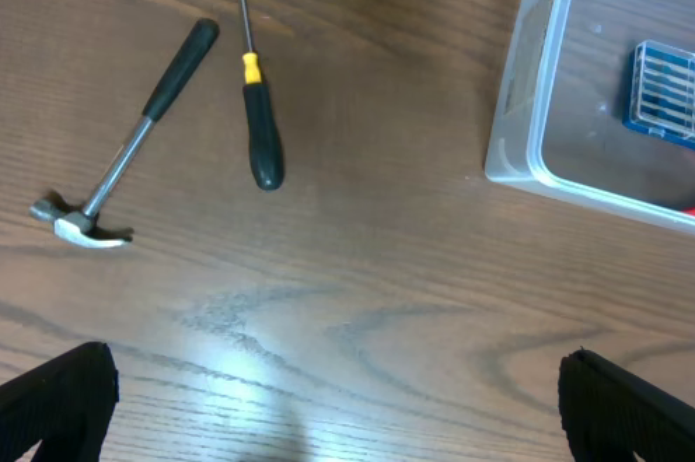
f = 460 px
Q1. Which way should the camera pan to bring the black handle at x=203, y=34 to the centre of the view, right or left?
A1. Left

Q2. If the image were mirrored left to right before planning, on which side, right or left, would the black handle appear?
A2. Right

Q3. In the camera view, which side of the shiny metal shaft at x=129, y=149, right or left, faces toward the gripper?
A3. Right

